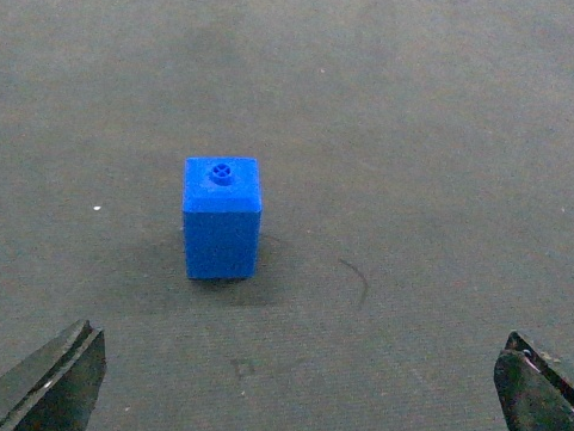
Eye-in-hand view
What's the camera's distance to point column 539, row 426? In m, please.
0.089 meters from the camera.

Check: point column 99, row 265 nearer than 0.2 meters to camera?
no

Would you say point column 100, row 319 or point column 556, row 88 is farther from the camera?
Point column 556, row 88 is further.

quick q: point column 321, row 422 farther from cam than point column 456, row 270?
no

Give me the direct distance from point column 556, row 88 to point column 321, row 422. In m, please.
0.470 meters or so.

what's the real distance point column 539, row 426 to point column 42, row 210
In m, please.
The distance is about 0.341 meters.

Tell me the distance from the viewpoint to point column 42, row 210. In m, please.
Depth: 0.342 meters.

